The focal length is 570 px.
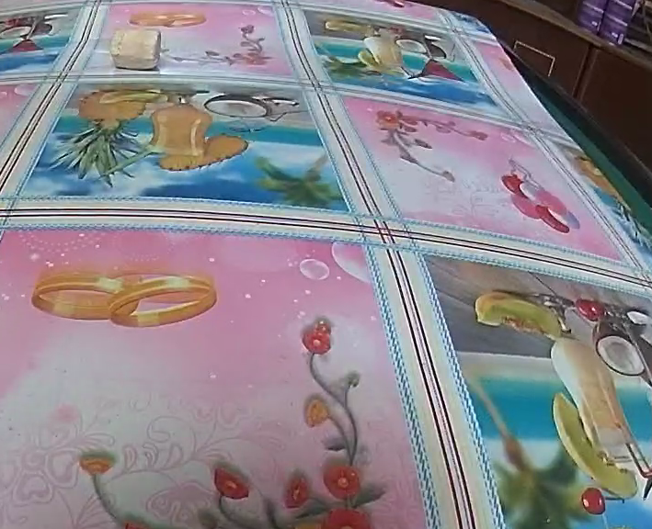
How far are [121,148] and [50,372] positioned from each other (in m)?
0.125

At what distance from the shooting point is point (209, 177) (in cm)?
22.0

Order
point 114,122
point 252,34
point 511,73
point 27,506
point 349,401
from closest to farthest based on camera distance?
point 27,506 < point 349,401 < point 114,122 < point 252,34 < point 511,73

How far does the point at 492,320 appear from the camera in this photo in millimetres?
190

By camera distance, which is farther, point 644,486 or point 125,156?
point 125,156

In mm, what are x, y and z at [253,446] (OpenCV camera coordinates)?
(-17, 44, 130)

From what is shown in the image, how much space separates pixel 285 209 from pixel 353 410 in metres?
0.090

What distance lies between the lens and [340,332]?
167mm

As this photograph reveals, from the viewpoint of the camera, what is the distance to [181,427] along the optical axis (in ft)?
0.424

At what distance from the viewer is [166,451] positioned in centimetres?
12.3

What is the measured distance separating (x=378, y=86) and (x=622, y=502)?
27.4 cm

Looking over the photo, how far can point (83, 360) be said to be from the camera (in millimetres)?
138

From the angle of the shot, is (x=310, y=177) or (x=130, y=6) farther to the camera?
(x=130, y=6)

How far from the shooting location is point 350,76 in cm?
35.2

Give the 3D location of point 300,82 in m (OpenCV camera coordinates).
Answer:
(-0.010, -0.109, 0.327)

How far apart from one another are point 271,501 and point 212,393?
0.110 ft

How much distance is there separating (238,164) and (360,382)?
11.6cm

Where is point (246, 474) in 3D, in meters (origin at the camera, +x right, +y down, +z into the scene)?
(-0.017, 0.048, 0.123)

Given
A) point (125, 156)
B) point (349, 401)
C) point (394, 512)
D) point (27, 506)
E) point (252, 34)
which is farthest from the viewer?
point (252, 34)

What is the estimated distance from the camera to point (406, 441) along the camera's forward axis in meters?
0.142

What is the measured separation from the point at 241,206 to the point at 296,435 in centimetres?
9.9

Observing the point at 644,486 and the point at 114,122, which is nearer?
the point at 644,486

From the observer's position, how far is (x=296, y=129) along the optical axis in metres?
0.271
